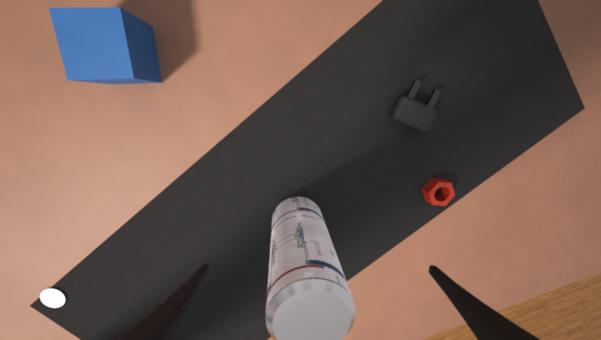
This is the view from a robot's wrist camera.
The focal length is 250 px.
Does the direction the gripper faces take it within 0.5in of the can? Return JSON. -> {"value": false}
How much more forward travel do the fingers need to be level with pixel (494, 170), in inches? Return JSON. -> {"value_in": 6.7}
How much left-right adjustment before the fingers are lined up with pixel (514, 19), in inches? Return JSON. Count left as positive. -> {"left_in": -7.6}
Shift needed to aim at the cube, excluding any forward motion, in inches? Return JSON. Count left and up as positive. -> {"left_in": 5.6, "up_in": 4.3}
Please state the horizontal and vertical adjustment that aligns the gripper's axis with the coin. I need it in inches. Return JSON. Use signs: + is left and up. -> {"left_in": 10.8, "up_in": -5.3}
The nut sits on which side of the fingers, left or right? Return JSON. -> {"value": "right"}
